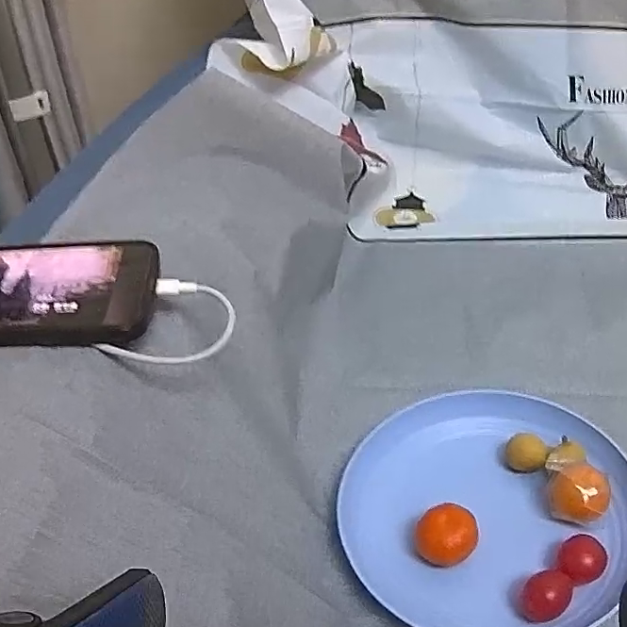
Accounting for perspective, the smaller of the phone and the tangerine is the tangerine.
Vertical direction in the photo, the wrapped orange fruit at (577, 491) to the phone: up.
Toward the phone, the blue plate at (397, 464) must move in the image in this vertical direction: up.
